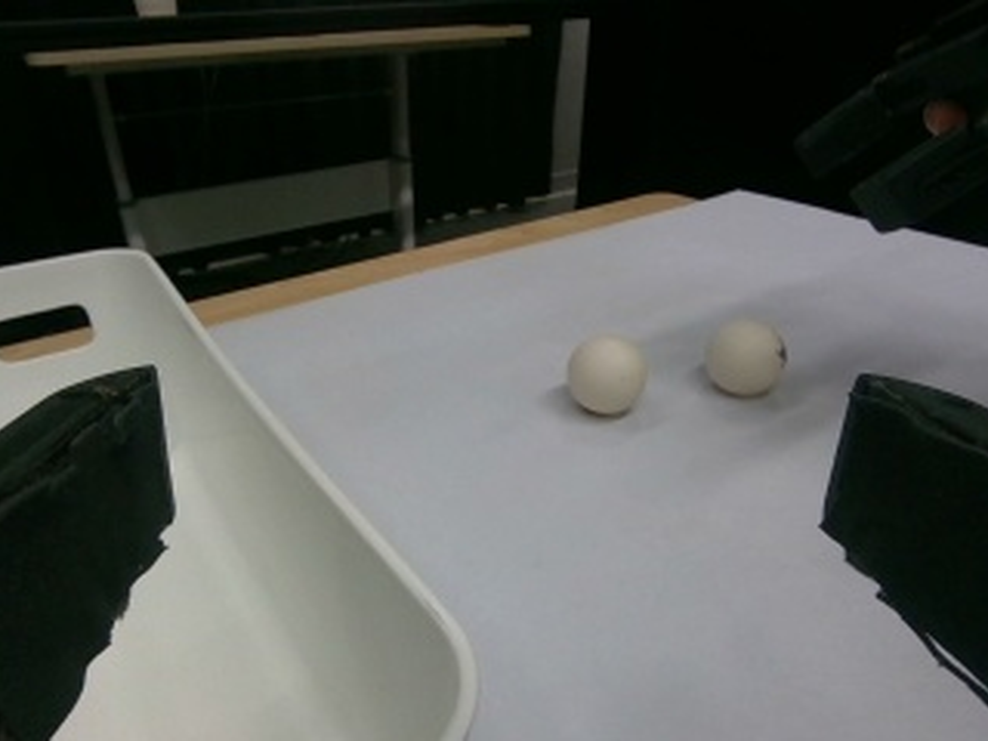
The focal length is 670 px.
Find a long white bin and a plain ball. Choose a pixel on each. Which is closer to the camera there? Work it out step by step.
Long white bin: pixel (288, 640), depth ≈ 22.4 cm
Plain ball: pixel (606, 362), depth ≈ 32.7 cm
Comparison: 22.4 < 32.7
Closer: long white bin
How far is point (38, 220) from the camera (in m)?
1.789
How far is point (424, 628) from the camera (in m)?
0.123
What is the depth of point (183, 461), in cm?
31.3
